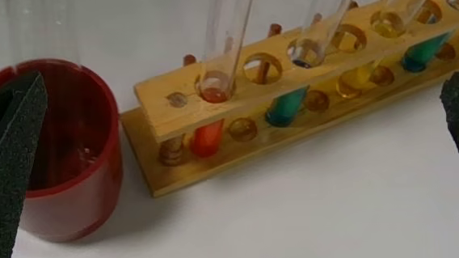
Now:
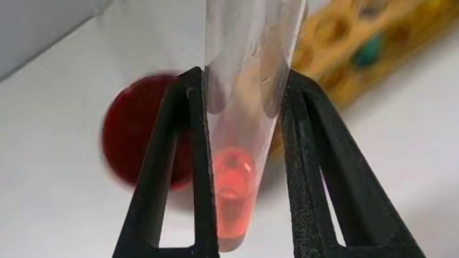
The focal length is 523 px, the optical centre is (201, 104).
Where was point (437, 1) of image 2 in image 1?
[364, 78]
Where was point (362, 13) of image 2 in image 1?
[295, 62]
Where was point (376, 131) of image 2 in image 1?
[273, 197]
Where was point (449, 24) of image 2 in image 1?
[367, 107]
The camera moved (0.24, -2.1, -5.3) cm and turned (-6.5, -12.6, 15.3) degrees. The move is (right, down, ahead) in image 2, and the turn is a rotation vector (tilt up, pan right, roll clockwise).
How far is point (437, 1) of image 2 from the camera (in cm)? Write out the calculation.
In image 1: (364, 78)
Lens distortion: small
Without the rotation = (364, 78) rotated by (6.5, 12.6, -15.3) degrees = (482, -51)
Parallax in y = -51 - 1 = -52 px
Pixels from centre = -51 - 104 = -155 px
Depth = (focal length × move down - pixels from centre × move ahead) / parallax = (523 × (-2.1) - (-155) × (-5.3)) / (-52) = (-1098.3 - 821.5) / (-52) = -1919.8 / (-52) = 36.9 cm
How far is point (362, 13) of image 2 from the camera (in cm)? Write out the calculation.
In image 1: (295, 62)
Lens distortion: small
Without the rotation = (295, 62) rotated by (6.5, 12.6, -15.3) degrees = (398, -44)
Parallax in y = -44 - 13 = -57 px
Pixels from centre = -44 - 104 = -148 px
Depth = (focal length × move down - pixels from centre × move ahead) / parallax = (523 × (-2.1) - (-148) × (-5.3)) / (-57) = (-1098.3 - 784.4) / (-57) = -1882.7 / (-57) = 33.0 cm
